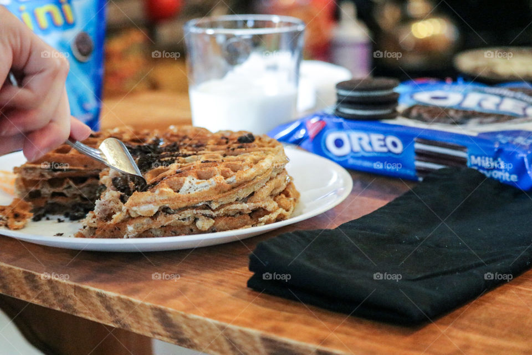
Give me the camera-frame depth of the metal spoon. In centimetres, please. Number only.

50.9

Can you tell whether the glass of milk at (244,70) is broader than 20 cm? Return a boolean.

False

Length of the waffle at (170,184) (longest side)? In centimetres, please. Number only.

15.4

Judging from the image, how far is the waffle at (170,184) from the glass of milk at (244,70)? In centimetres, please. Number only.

23.4

